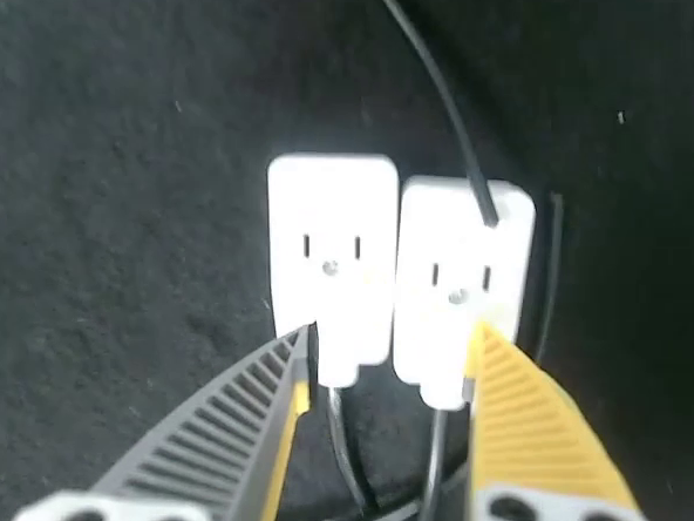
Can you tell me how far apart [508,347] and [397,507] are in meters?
0.085

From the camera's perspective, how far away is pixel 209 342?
157 mm

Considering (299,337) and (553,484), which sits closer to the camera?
(553,484)

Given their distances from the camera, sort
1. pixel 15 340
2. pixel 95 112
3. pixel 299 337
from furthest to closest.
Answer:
pixel 15 340
pixel 95 112
pixel 299 337

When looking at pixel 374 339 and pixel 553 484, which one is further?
pixel 374 339

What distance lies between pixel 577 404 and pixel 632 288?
0.037 m

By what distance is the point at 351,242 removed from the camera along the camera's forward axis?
0.422 feet

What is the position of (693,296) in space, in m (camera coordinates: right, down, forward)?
(0.093, 0.010, 0.144)

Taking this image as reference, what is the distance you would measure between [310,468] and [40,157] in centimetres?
11.9

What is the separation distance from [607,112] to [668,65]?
0.017 m

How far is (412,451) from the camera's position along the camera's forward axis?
16.2 centimetres

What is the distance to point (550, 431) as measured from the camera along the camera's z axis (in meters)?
0.084

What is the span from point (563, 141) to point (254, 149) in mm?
79

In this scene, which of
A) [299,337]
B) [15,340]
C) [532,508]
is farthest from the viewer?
[15,340]

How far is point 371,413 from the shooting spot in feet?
0.525

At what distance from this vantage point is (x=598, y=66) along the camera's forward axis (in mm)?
131

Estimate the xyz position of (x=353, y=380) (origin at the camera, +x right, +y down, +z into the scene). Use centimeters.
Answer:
(0.2, 3.2, 14.2)

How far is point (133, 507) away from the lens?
2.82 inches

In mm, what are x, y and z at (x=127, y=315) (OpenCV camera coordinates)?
(-65, 16, 156)

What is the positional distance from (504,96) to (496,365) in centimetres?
6.9

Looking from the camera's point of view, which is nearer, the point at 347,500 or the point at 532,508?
the point at 532,508

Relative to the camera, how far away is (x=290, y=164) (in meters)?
0.126

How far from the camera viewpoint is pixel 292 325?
13.7 cm
